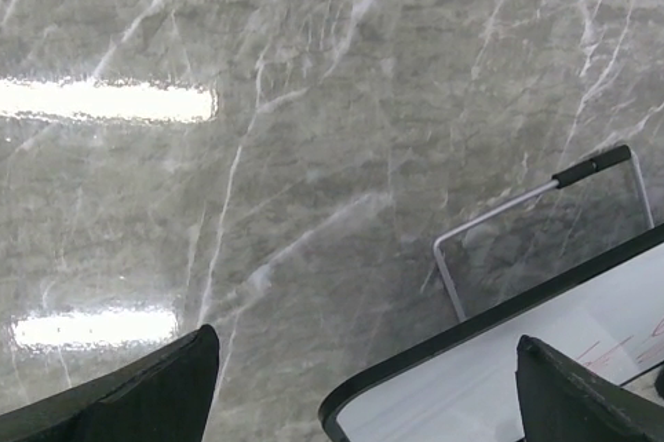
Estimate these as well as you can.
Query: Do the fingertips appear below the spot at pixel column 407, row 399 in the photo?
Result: no
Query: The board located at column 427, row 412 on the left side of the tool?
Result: no
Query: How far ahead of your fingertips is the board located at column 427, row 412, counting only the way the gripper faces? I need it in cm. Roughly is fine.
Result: about 2 cm
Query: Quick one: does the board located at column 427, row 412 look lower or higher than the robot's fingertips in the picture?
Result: lower
